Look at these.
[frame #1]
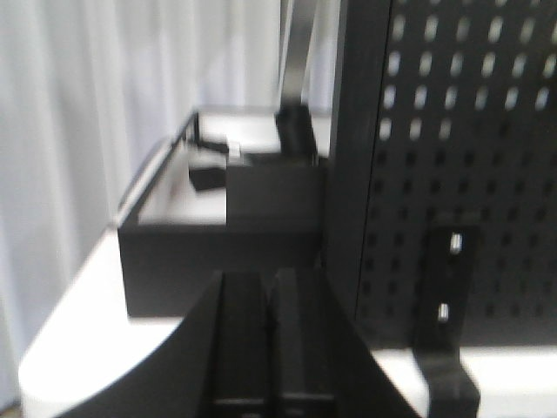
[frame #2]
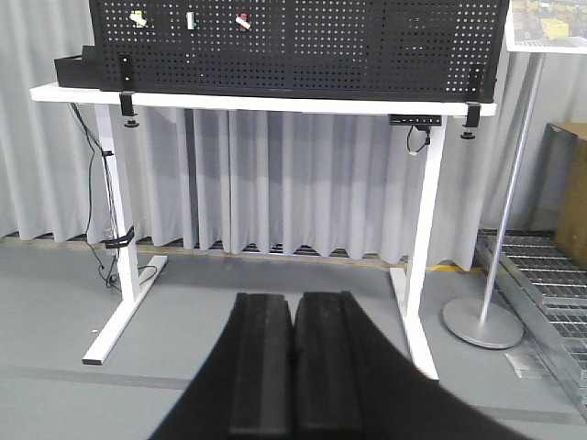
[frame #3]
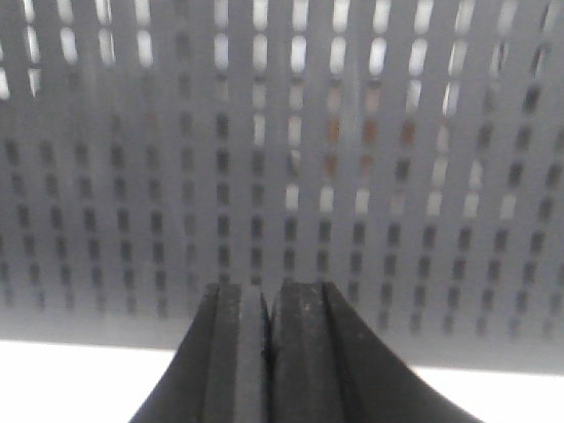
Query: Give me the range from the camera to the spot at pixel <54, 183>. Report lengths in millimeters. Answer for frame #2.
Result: about 2054 mm
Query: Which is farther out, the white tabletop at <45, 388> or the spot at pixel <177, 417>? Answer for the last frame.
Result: the white tabletop at <45, 388>
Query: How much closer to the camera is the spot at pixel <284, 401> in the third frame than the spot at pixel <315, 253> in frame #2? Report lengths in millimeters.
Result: 2037 mm
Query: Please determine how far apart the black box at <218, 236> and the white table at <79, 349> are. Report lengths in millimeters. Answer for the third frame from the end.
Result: about 114 mm
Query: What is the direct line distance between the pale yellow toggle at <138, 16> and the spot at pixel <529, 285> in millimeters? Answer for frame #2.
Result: about 1505 mm
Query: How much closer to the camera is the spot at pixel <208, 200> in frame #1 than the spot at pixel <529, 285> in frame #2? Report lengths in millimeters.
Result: 1159 mm
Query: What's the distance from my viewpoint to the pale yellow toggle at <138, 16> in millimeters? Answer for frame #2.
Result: about 1089 mm
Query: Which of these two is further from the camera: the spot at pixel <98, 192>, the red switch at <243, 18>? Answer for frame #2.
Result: the spot at pixel <98, 192>
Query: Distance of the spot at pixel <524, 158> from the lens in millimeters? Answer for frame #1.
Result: about 237 mm
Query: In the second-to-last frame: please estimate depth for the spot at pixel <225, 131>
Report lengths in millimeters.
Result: about 1878 mm
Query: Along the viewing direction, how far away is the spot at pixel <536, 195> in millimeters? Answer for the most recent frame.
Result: about 226 mm
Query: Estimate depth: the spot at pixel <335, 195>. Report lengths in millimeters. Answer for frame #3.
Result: about 230 mm
